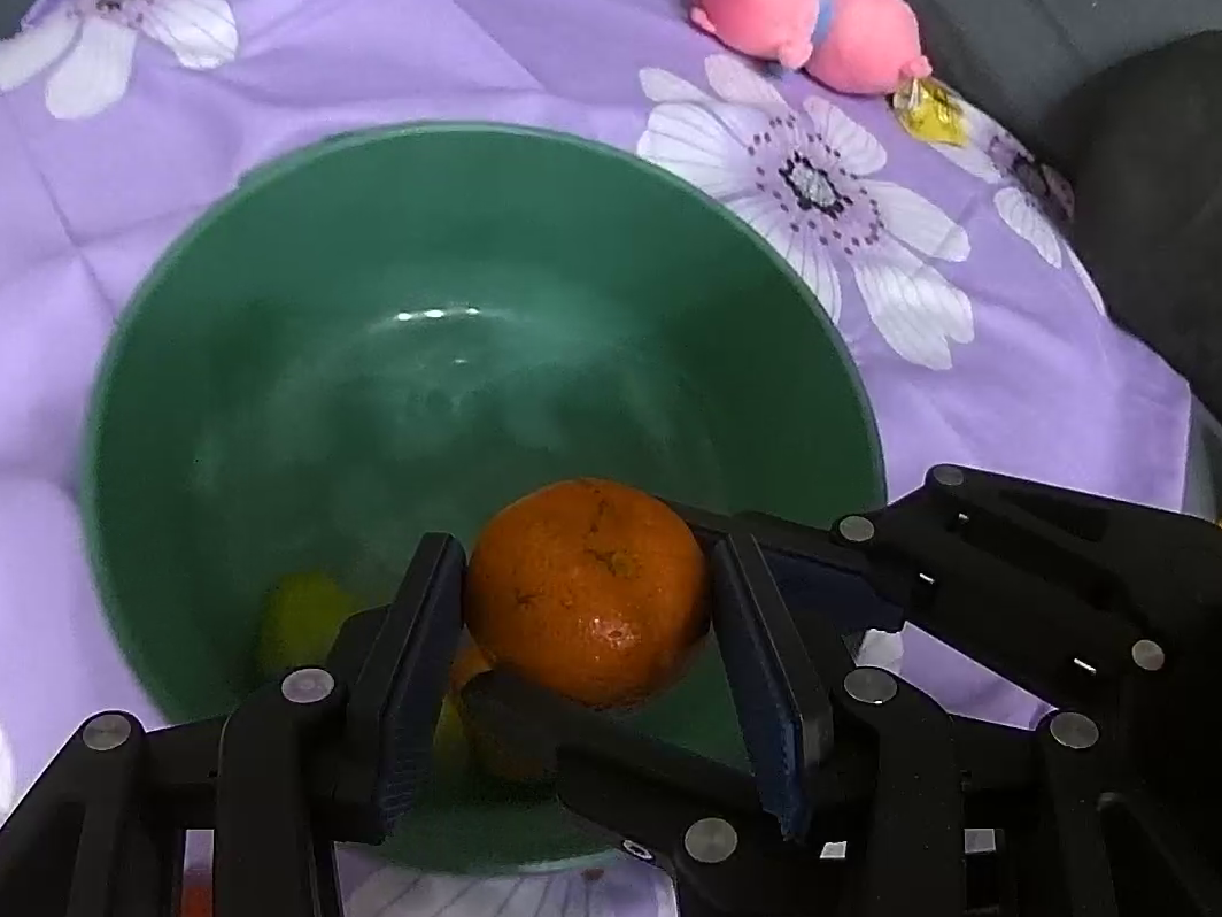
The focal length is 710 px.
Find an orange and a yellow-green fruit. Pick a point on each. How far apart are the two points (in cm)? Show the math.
Orange: at (587, 594), depth ≈ 10.2 cm
Yellow-green fruit: at (306, 611), depth ≈ 16.8 cm
Difference across the image ≈ 8.0 cm
Depth difference = 16.8 - 10.2 = 6.6 cm
Distance = √(difference across the image² + depth difference²) = √(8.0² + 6.6²) = 10.4 cm
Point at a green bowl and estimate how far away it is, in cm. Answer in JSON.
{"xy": [173, 295], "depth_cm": 16.5}
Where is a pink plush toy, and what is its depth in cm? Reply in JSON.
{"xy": [811, 25], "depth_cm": 43.7}
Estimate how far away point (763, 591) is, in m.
0.098
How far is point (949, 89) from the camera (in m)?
0.543
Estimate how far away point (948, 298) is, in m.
0.368
